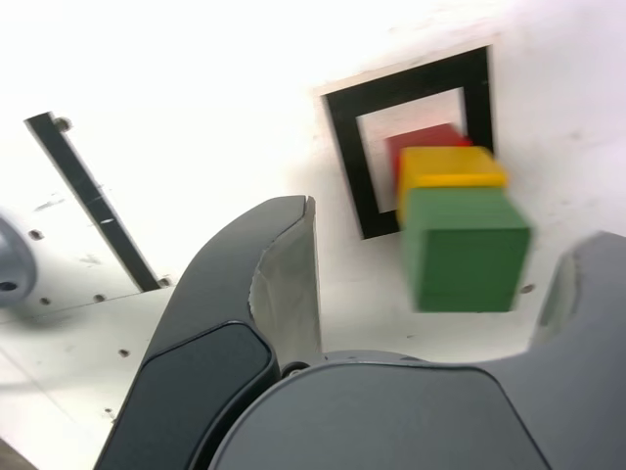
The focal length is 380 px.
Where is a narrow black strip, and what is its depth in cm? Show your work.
Location: (94, 202)
Edge pixels: (36, 116), (153, 289)
Span in the image = sqrt((153 - 36)^2 + (289 - 116)^2) = 209 px
True span ≈ 14.9 cm
Depth = focal length * true span / span in the image = 380 * 14.9 / 209 = 27.1 cm
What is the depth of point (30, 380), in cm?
39.0
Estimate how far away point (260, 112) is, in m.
0.24
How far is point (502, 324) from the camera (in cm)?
31.9
